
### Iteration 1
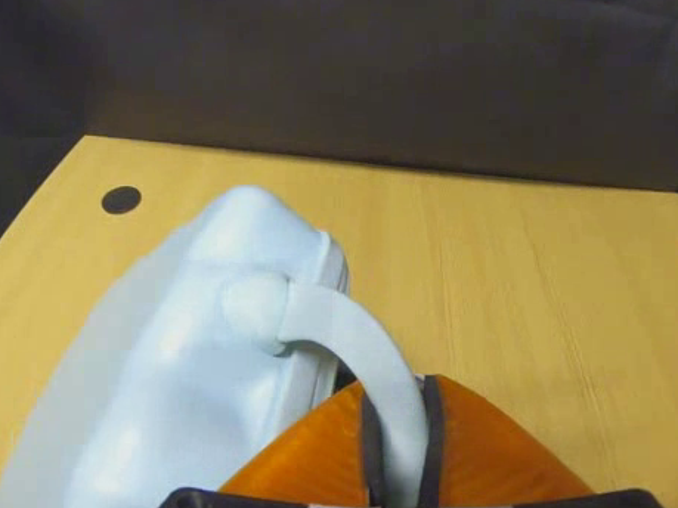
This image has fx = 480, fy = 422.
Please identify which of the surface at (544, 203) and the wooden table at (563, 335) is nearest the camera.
The wooden table at (563, 335)
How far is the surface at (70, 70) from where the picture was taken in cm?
53.9 cm
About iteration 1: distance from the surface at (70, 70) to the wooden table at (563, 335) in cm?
73.3 cm
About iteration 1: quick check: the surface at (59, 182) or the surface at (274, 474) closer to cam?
The surface at (274, 474)

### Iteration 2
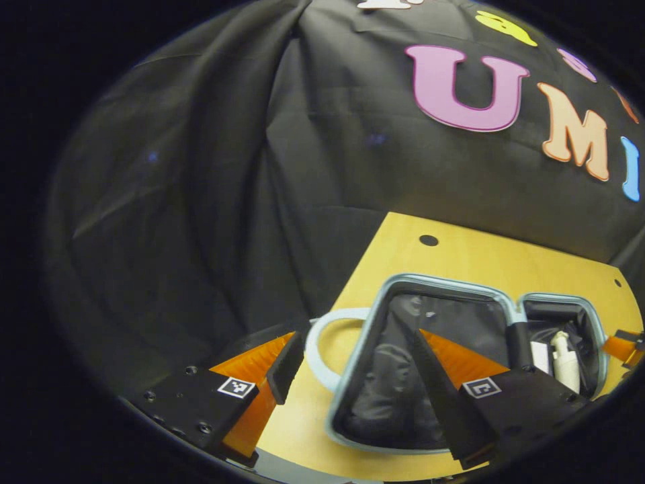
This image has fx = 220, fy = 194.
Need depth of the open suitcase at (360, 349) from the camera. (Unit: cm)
20.7 cm
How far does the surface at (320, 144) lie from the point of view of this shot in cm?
57.3 cm
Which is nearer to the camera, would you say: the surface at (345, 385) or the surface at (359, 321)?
The surface at (345, 385)
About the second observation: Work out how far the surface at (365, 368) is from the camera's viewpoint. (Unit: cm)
20.3 cm
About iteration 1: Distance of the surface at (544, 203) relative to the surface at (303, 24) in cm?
42.3 cm
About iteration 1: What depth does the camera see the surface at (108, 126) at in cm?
63.3 cm
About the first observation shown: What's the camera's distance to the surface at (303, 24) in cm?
47.4 cm
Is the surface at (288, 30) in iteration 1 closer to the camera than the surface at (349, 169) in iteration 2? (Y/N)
Y
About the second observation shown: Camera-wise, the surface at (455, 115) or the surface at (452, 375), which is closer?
The surface at (452, 375)
